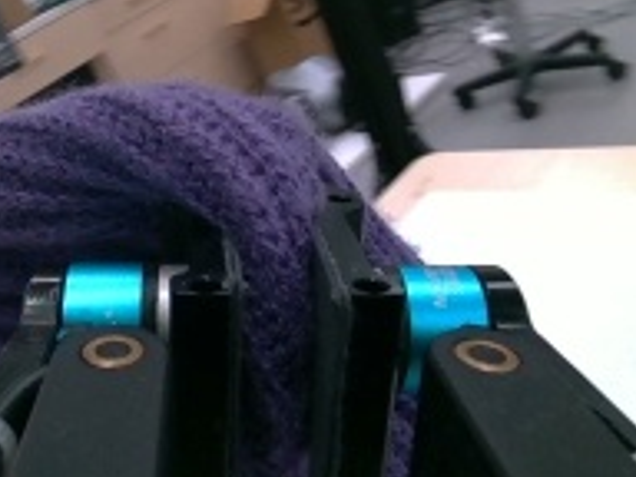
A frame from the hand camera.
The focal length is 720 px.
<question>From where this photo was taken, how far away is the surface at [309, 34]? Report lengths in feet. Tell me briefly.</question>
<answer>The depth of the surface at [309, 34] is 10.3 feet.</answer>
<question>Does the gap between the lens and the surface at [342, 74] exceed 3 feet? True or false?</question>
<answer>True.</answer>
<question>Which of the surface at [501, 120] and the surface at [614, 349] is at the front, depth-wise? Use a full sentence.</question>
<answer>The nearer to the camera, of the surface at [501, 120] and the surface at [614, 349], is the surface at [614, 349].</answer>
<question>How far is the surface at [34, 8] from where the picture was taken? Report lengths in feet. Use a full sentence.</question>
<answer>The camera sees the surface at [34, 8] at a depth of 8.8 feet.</answer>
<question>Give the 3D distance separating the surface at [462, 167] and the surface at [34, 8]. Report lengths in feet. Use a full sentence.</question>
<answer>Between the surface at [462, 167] and the surface at [34, 8], the distance is 7.9 feet.</answer>
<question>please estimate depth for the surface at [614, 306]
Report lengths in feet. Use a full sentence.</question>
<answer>Relative to the camera, the surface at [614, 306] sits at a depth of 1.7 feet.</answer>
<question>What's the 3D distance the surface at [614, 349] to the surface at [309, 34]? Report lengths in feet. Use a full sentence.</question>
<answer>In the real scene, the surface at [614, 349] and the surface at [309, 34] are separated by 9.3 feet, point to point.</answer>
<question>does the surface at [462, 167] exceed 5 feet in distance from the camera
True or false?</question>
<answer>False.</answer>
